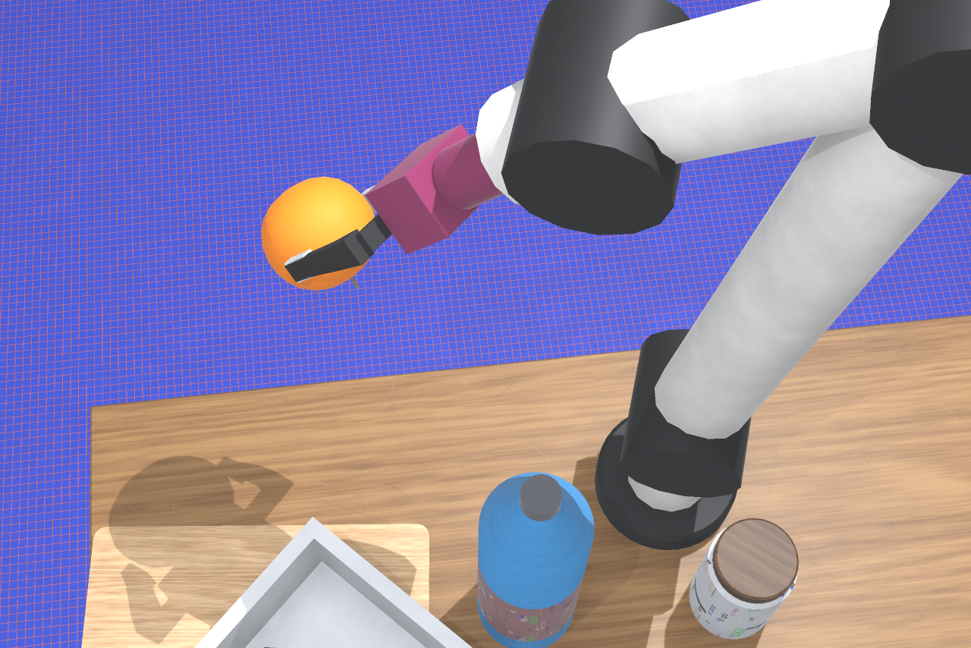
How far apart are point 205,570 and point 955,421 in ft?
2.37

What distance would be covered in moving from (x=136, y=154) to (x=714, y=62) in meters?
1.67

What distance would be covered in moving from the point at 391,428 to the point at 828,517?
420 mm

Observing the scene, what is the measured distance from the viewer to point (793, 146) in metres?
2.27

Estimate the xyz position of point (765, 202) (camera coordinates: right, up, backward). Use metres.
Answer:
(0.440, 0.191, -2.224)

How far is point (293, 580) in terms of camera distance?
125.6cm

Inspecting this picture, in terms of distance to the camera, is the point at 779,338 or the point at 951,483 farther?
the point at 951,483

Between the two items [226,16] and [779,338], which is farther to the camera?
[226,16]

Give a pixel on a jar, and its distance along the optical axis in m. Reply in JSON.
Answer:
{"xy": [743, 578], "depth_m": 1.156}

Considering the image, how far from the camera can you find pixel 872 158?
0.74 meters

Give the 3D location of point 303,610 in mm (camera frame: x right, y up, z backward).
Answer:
(-164, -258, -1275)

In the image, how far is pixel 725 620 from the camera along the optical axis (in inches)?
47.88

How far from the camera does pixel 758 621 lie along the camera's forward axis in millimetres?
1209

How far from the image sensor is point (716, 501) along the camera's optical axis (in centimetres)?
128.9

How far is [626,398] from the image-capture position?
136.9 cm

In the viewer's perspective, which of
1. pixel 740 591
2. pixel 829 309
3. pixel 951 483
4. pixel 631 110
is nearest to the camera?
pixel 631 110

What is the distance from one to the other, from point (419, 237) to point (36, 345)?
134.5 cm

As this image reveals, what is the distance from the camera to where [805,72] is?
0.70m
